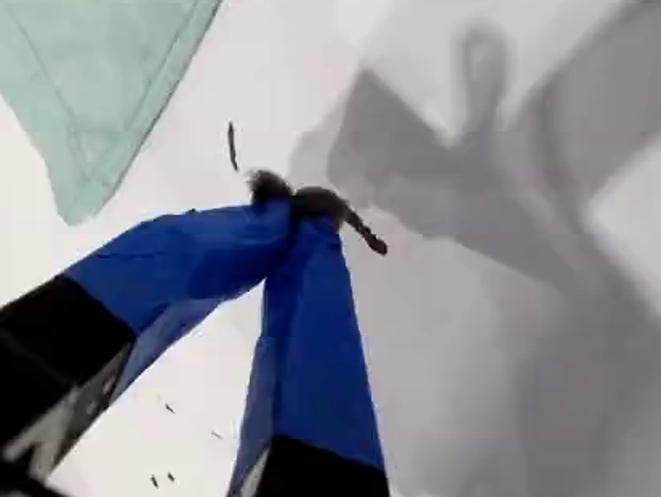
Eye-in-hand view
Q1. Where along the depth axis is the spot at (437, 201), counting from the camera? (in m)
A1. 0.147 m.

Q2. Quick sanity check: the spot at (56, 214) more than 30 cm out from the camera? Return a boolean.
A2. False

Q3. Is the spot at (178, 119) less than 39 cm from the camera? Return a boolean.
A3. True

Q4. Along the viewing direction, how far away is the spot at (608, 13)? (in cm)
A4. 11.8 cm.

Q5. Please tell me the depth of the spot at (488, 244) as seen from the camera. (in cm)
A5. 14.4 cm.

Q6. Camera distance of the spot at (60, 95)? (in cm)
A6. 21.0 cm.

